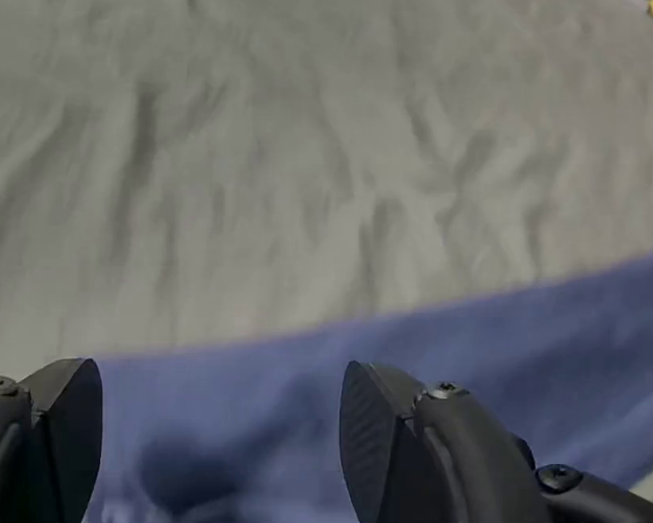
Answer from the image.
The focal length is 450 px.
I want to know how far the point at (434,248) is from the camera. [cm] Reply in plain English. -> Measured from the camera, the point at (434,248) is 25.7cm away.
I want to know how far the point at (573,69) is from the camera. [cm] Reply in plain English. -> Measured from the camera, the point at (573,69) is 46.7cm away.
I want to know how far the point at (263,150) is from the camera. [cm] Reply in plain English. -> Measured from the camera, the point at (263,150) is 26.1cm away.
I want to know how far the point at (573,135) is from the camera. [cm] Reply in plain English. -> Measured from the camera, the point at (573,135) is 37.9cm away.
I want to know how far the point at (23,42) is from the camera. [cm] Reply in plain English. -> Measured from the camera, the point at (23,42) is 25.9cm away.
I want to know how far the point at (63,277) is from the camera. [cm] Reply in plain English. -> Measured from the camera, the point at (63,277) is 18.4cm away.
